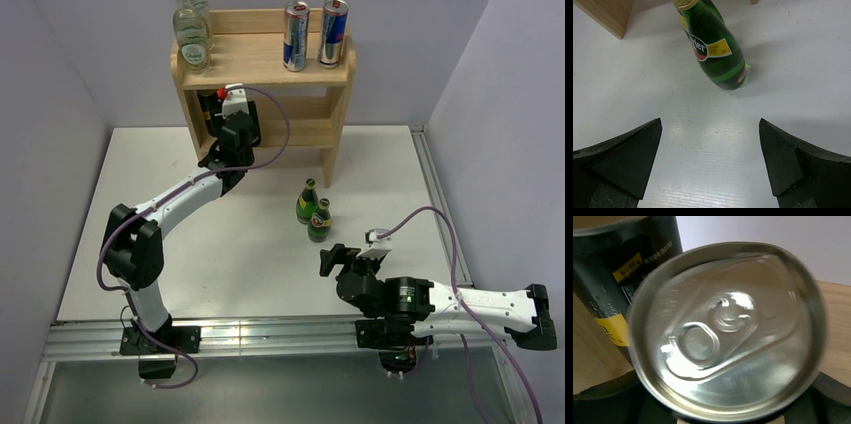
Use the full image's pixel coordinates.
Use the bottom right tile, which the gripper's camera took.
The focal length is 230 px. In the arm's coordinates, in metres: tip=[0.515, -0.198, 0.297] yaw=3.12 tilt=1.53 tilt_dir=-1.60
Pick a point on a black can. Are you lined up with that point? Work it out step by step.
Black can: at (726, 332)
Spot straight below the gripper: (733, 349)
Error right in the picture ≈ -0.005 m
Error up in the picture ≈ -0.031 m, after correcting for the viewing angle (in raw pixels, the point is above the landing spot)
Picture right, in the arm's axes = (cos(yaw), sin(yaw)) = (cos(3.12), sin(3.12)) = (-1.000, 0.022)
Picture up, in the arm's axes = (-sin(yaw), cos(yaw)) = (-0.022, -1.000)
Move = error right * picture right + error up * picture up = -0.005 * (-1.000, 0.022) + (-0.031) * (-0.022, -1.000) = (0.006, 0.031) m
Goal = tip + move = (0.515, -0.198) + (0.006, 0.031) = (0.521, -0.167) m
Distance to move = sqrt(0.006^2 + 0.031^2) = 0.032 m
Lined up (within 0.02 m)? 0.032 >= 0.02, so no
